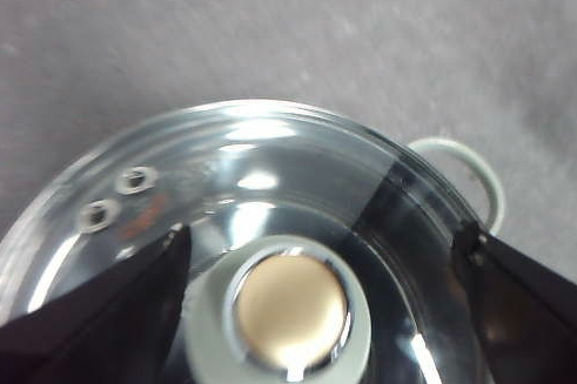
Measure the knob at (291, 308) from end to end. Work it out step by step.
True span ≈ 3.9 cm
Endpoints: (262, 360), (319, 260)
Apparent span = √((319 − 262)² + (360 − 260)²) = 115 px
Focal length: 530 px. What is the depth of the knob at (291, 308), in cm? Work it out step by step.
Depth = focal length × true span ÷ apparent span = 530 × 3.9 ÷ 115 = 18.0 cm
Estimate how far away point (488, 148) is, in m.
0.466
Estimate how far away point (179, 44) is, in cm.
47.0
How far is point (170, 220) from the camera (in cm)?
28.2
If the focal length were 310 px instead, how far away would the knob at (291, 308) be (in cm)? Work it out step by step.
Depth = focal length × true span ÷ apparent span = 310 × 3.9 ÷ 115 = 10.5 cm
